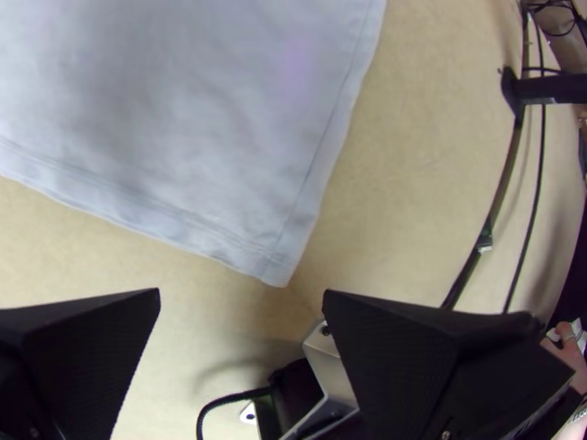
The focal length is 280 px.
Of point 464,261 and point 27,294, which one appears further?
point 464,261

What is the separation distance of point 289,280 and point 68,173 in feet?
0.503

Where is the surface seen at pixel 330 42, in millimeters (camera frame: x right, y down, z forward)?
(29, -114, 155)

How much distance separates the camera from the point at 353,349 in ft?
0.285

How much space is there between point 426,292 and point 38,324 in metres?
0.241

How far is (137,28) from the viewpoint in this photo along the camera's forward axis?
0.121 meters

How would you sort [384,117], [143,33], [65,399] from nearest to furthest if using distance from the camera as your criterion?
[65,399] < [143,33] < [384,117]

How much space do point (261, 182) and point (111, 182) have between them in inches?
3.45

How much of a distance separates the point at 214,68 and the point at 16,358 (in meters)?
0.161

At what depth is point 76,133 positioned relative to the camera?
0.404 ft

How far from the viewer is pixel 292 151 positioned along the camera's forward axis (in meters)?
0.161

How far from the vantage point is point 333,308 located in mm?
102

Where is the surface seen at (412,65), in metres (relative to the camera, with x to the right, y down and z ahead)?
(0.094, -0.113, 0.174)

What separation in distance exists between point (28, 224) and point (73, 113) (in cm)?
8.0

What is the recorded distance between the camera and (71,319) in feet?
0.145

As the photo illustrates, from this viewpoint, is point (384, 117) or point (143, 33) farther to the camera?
point (384, 117)

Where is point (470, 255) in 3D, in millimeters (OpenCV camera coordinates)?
(163, 31, 219)

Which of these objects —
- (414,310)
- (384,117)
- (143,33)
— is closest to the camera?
(414,310)

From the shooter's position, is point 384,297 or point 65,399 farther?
point 384,297

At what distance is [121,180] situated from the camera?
0.137 m

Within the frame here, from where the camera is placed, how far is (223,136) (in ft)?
0.488

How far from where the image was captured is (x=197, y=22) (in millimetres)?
131

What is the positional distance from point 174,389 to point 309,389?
0.331 ft
